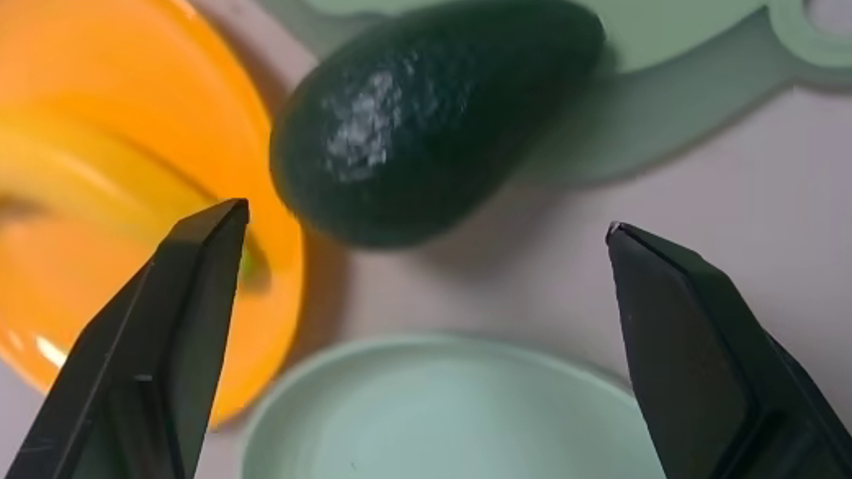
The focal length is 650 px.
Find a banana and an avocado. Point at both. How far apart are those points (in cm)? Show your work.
Banana: pixel (31, 156), depth ≈ 23.6 cm
Avocado: pixel (412, 123), depth ≈ 14.5 cm
Offset across the image ≈ 13.5 cm
Depth offset = 23.6 − 14.5 = 9.1 cm
Distance = √(offset across the image² + depth offset²) = √(13.5² + 9.1²) = 16.3 cm
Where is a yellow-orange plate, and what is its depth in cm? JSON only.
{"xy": [31, 18], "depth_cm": 24.6}
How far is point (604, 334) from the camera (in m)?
0.20
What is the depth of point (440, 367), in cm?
22.7
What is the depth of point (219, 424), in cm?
28.8
